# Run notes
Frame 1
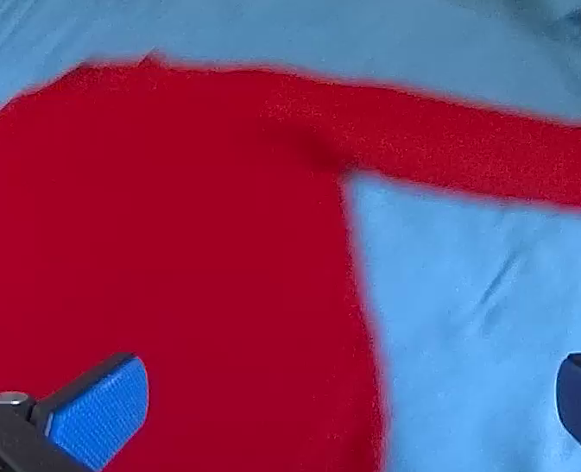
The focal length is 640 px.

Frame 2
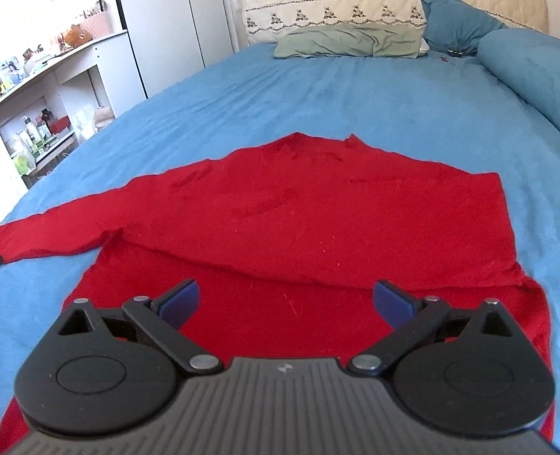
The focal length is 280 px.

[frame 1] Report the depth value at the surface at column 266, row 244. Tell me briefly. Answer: 0.51 m, roughly.
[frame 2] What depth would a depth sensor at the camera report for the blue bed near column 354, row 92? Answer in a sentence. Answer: It's 0.59 m away.
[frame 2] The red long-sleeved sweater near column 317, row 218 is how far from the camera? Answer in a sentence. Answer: It's roughly 0.27 m from the lens.
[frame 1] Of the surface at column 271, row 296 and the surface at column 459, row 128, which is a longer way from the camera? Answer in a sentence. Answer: The surface at column 459, row 128 is deeper.
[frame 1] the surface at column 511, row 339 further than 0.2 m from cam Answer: Yes
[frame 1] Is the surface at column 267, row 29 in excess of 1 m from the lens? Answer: No
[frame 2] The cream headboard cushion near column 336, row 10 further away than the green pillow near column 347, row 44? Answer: Yes
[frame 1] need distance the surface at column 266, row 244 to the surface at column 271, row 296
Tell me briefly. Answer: Straight line: 0.06 m.
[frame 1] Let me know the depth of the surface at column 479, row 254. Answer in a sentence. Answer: The depth is 0.50 m.
